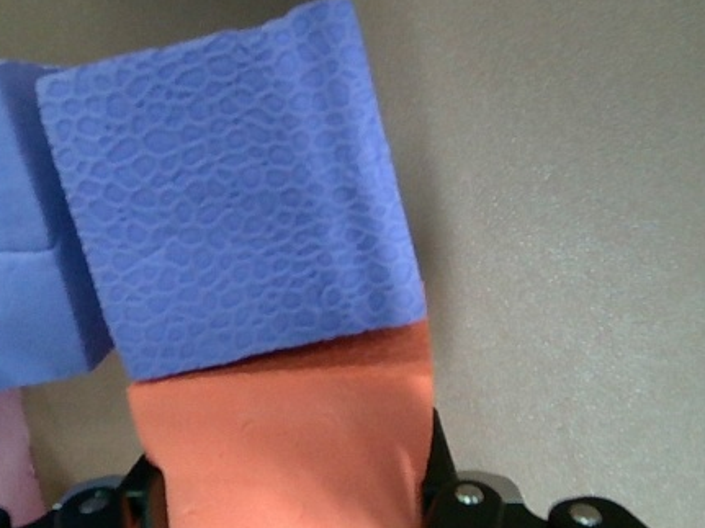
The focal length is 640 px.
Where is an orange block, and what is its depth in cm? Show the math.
Location: (293, 451)
Endpoints: (167, 496), (427, 454)
Apparent span = √((427 - 167)² + (496 - 454)²) = 263 px
Physical span ≈ 5.2 cm
Depth = focal length × physical span / apparent span = 640 × 5.2 / 263 = 12.7 cm
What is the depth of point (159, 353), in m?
0.12
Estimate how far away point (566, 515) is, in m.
0.10
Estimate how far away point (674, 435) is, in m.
0.18
